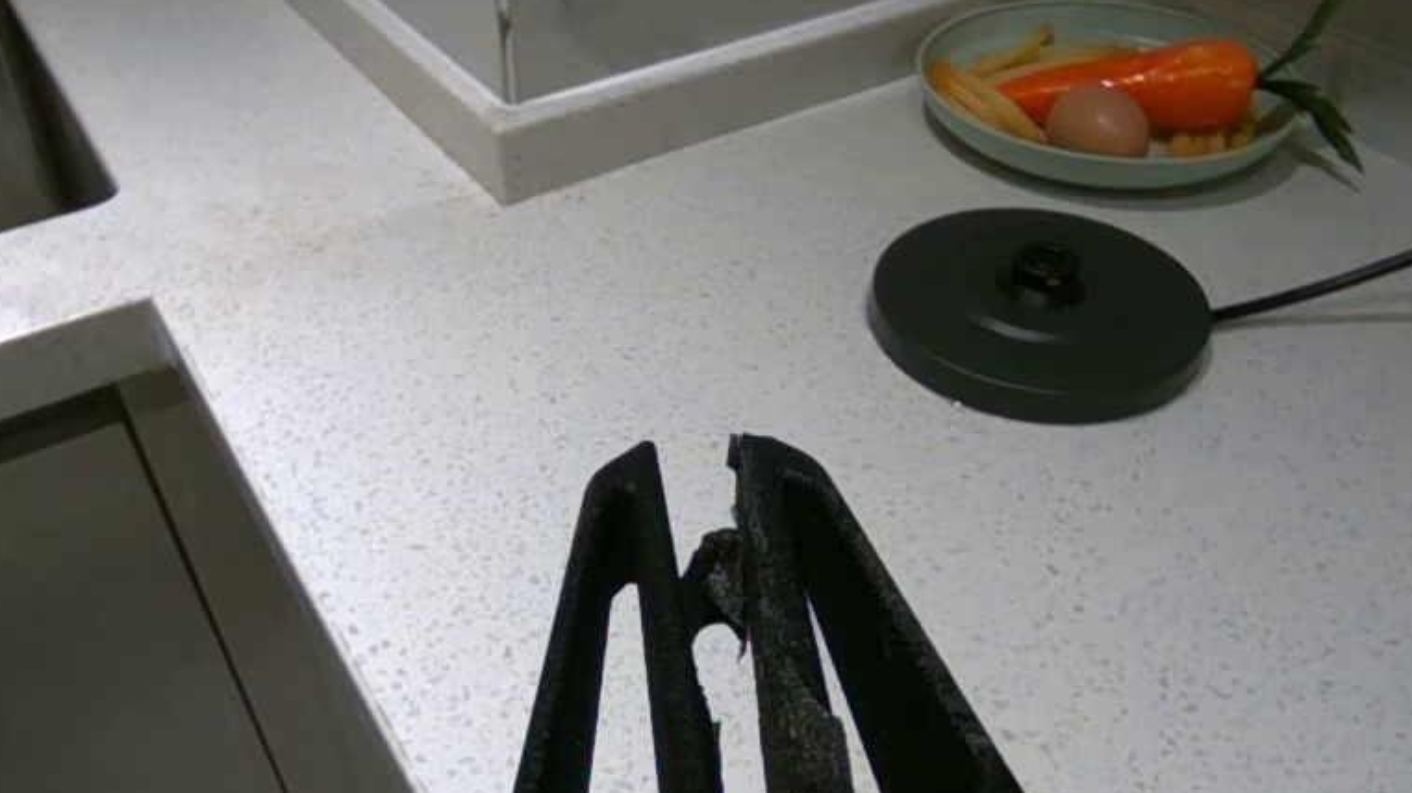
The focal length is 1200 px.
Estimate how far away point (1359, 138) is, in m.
0.637
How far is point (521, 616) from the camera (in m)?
0.416
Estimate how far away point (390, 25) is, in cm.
68.3
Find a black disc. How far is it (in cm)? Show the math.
Pixel: (1040, 315)
Endpoints: (874, 285), (1206, 346)
Size in pixels = sqrt((1206 - 874)^2 + (346 - 285)^2) = 338 px
Actual size ≈ 13.9 cm
Distance from the camera = focal length * actual size / size in pixels = 1200 * 13.9 / 338 = 49.3 cm
